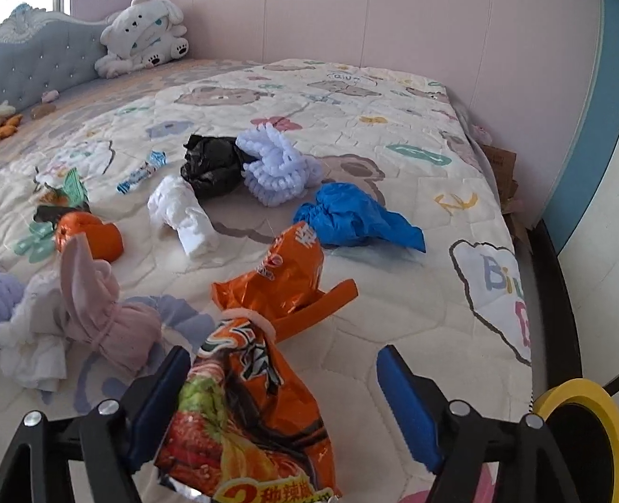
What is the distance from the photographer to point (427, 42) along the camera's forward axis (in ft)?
3.525

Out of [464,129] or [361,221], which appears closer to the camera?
[361,221]

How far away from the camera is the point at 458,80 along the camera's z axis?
1.125 meters

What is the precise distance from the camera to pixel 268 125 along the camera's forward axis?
23.3 cm

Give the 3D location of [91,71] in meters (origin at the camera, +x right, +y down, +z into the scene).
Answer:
(-1.421, -1.277, 1.252)

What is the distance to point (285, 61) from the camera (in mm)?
1279

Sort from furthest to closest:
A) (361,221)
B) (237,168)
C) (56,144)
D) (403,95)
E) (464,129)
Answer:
(403,95) → (464,129) → (56,144) → (237,168) → (361,221)

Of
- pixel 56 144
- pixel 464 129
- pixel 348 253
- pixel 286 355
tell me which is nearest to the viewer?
pixel 286 355

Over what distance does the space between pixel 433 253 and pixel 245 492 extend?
0.753 ft

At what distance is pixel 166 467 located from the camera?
0.187 feet

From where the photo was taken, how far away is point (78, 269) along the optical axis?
0.334 ft

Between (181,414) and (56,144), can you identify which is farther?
(56,144)

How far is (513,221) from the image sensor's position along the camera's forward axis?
126.6 centimetres

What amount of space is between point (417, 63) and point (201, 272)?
1.519 metres

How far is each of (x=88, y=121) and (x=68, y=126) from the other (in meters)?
0.172

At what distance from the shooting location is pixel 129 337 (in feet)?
0.406

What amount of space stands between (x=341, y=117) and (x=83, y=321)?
54.2cm

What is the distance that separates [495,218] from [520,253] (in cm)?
132.6

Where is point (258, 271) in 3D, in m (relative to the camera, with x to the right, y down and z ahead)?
(-0.022, 0.009, 0.123)

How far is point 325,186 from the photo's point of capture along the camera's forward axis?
0.229 m

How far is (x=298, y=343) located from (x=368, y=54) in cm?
158.0

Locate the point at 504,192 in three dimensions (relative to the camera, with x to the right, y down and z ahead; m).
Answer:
(0.931, -0.293, 1.136)

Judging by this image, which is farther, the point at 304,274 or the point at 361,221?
the point at 361,221
